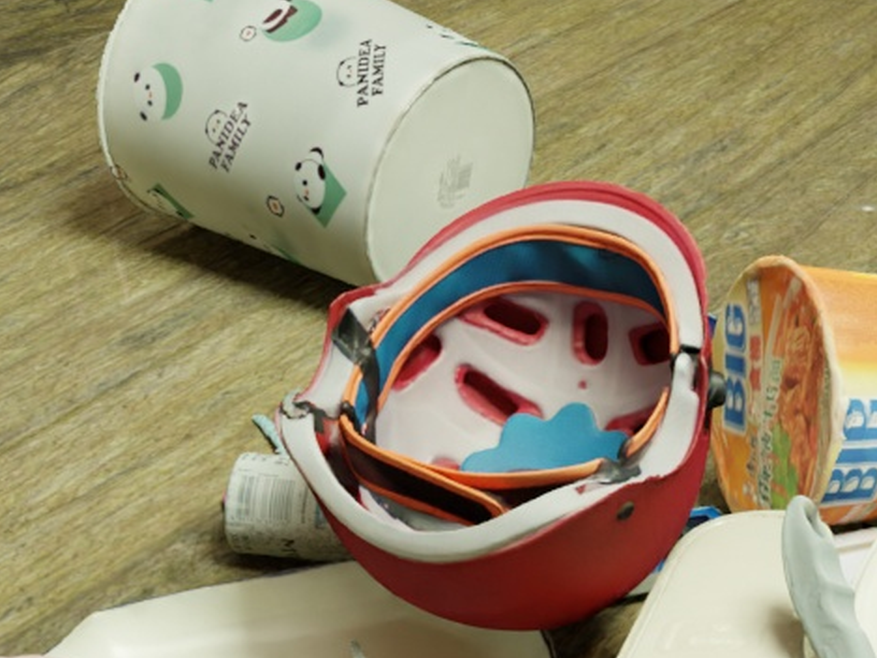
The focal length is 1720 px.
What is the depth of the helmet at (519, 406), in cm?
86.1
